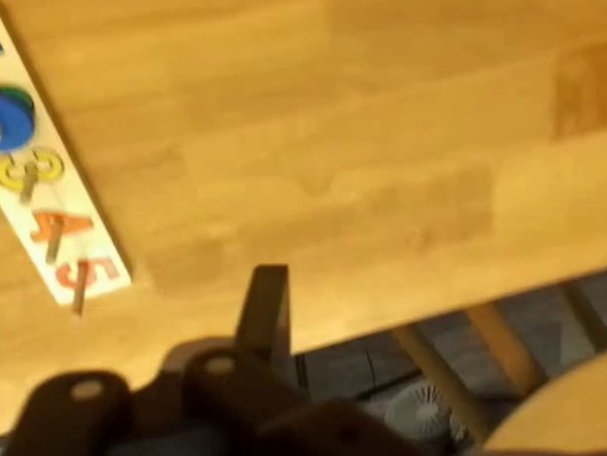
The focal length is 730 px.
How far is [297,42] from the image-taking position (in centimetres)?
46.4

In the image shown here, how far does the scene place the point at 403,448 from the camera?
0.288 feet

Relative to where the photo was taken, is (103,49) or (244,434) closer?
(244,434)

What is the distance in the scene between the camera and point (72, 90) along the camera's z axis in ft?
1.512

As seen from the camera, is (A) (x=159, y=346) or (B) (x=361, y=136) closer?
(B) (x=361, y=136)

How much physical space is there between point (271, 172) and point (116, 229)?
116mm

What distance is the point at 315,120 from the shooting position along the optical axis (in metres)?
0.498

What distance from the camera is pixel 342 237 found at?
0.560 metres

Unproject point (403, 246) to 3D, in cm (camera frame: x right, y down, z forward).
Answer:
(7.9, 1.5, 57.5)

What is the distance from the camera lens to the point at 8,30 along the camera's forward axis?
0.435 m

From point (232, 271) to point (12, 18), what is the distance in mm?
231

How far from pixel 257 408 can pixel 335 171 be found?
1.396 feet

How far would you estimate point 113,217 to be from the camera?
20.37 inches

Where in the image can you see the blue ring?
[15, 115]

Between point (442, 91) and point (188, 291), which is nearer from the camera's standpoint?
point (442, 91)

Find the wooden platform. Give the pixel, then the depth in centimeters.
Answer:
(63, 197), 49.3 centimeters

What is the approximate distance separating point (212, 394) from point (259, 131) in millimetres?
399

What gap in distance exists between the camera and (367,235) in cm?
56.3

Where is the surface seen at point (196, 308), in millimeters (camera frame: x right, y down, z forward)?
(-82, 62, 577)
